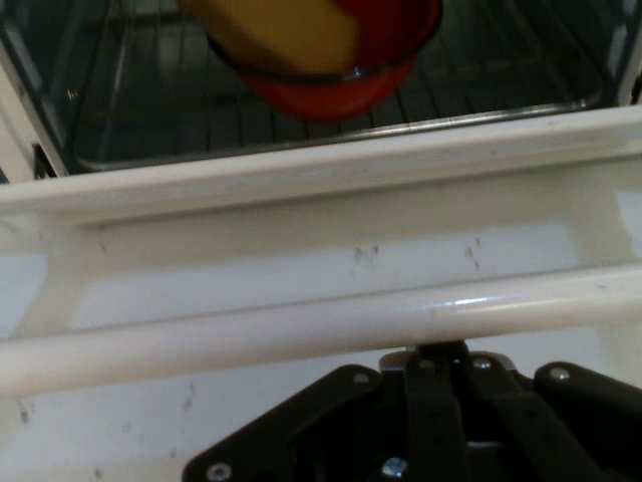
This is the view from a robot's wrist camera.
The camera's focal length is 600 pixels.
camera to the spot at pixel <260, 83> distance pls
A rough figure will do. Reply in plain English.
Estimated at 40 centimetres.
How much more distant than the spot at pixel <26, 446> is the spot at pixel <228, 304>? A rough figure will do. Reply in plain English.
Around 5 centimetres deeper.
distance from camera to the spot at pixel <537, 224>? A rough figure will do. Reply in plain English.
42 centimetres, roughly.
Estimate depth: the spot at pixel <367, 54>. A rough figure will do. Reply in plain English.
Looks like 45 centimetres.
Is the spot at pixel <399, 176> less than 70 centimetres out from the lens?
Yes.
